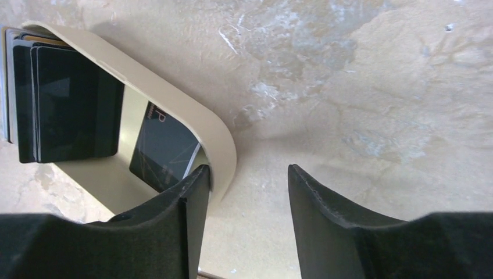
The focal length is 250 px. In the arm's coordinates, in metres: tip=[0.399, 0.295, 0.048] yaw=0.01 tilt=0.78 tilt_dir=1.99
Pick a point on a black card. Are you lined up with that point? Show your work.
Black card: pixel (168, 145)
Where the gripper would land if it went straight down: (265, 157)
Error right in the image ≈ -0.078 m
Error up in the image ≈ 0.004 m
Image right, in the arm's axes = (cos(yaw), sin(yaw)) = (cos(0.01), sin(0.01)) = (1.000, 0.010)
Image up, in the arm's axes = (-sin(yaw), cos(yaw)) = (-0.010, 1.000)
Move = error right × image right + error up × image up = -0.078 × (1.000, 0.010) + 0.004 × (-0.010, 1.000) = (-0.078, 0.003) m
Goal = tip + move = (0.399, 0.295) + (-0.078, 0.003) = (0.321, 0.298) m
Length of the move = √((-0.078)² + 0.003²) = 0.078 m
Lined up (within 0.02 m)? 0.078 ≥ 0.02, so no
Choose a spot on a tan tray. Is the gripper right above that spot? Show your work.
Tan tray: pixel (103, 175)
Where the gripper would land if it went straight down: (265, 157)
Error right in the image ≈ -0.132 m
Error up in the image ≈ -0.023 m
Image right, in the arm's axes = (cos(yaw), sin(yaw)) = (cos(0.01), sin(0.01)) = (1.000, 0.010)
Image up, in the arm's axes = (-sin(yaw), cos(yaw)) = (-0.010, 1.000)
Move = error right × image right + error up × image up = -0.132 × (1.000, 0.010) + (-0.023) × (-0.010, 1.000) = (-0.132, -0.024) m
Goal = tip + move = (0.399, 0.295) + (-0.132, -0.024) = (0.267, 0.271) m
Length of the move = √((-0.132)² + (-0.024)²) = 0.134 m
Lined up (within 0.02 m)? 0.134 ≥ 0.02, so no
